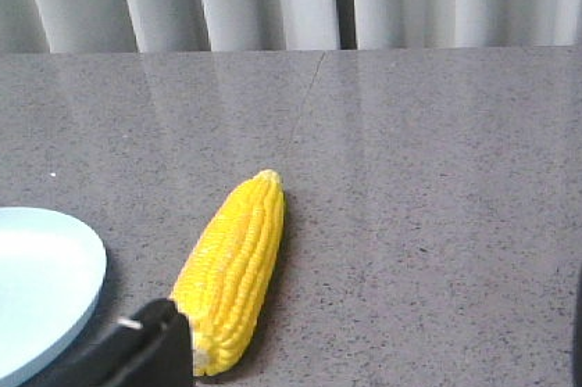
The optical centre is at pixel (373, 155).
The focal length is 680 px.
Operator: Please determine the vector pointing from the gripper's fingertips to the corn, with components in inches along the camera axes (x right, y down, z forward).
Robot: -3.4, 1.6, 10.1
